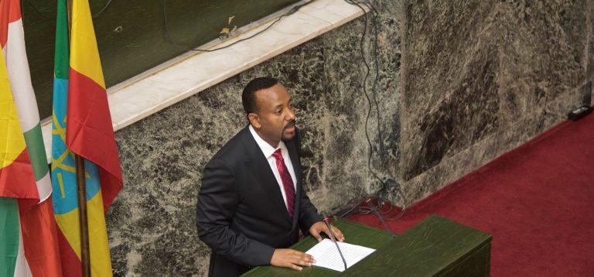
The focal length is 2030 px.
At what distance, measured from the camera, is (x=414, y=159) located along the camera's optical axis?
13187mm

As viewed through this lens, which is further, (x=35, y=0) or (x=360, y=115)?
(x=360, y=115)

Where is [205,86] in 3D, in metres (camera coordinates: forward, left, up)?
(10.86, 0.49, 0.28)

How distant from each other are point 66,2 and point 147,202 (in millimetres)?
2209

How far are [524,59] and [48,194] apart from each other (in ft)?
19.2

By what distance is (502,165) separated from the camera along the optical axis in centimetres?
1434

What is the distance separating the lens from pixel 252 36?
11734 millimetres

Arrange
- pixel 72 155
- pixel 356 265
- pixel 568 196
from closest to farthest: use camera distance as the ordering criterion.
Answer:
pixel 356 265
pixel 72 155
pixel 568 196

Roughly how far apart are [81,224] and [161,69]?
1.89 m

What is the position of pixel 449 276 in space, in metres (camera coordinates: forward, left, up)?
(7.70, -0.58, -0.52)

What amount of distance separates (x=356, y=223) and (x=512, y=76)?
553cm

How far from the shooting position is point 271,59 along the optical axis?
11516 mm

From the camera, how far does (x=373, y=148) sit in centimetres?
1323

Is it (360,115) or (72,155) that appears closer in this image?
(72,155)

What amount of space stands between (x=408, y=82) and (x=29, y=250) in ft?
12.8

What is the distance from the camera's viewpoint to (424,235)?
823cm

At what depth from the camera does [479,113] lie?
13883 millimetres

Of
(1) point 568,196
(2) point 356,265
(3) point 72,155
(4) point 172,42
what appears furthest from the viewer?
(1) point 568,196

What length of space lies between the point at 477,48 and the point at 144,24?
3186 millimetres

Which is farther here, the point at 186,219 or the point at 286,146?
the point at 186,219

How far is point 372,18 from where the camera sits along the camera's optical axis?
12437 millimetres

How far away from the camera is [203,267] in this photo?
460 inches

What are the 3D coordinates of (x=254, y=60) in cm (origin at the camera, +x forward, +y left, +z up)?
(1123, 24, 43)
